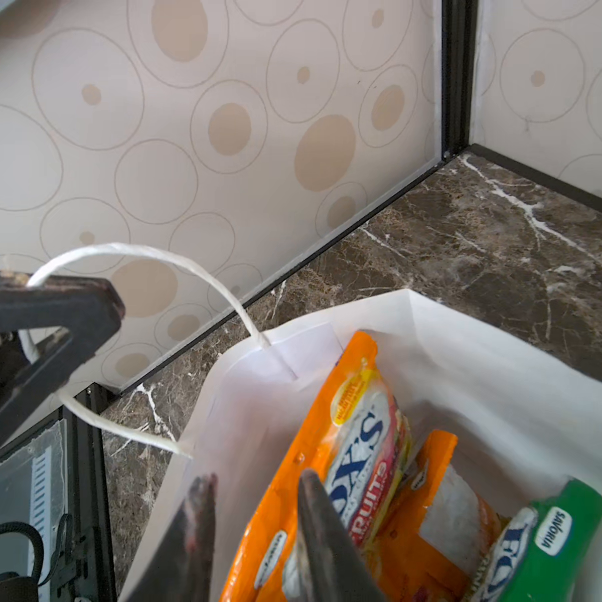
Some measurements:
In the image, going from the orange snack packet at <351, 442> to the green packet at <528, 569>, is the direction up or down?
down
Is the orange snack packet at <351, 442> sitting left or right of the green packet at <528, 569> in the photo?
left
